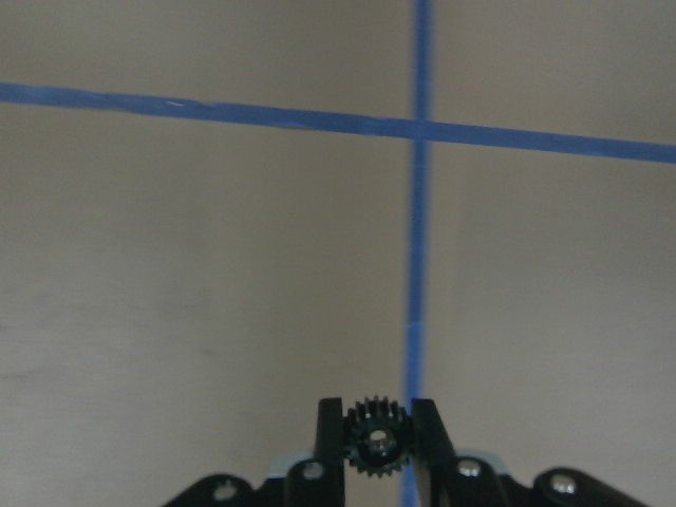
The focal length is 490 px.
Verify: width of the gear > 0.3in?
Yes.
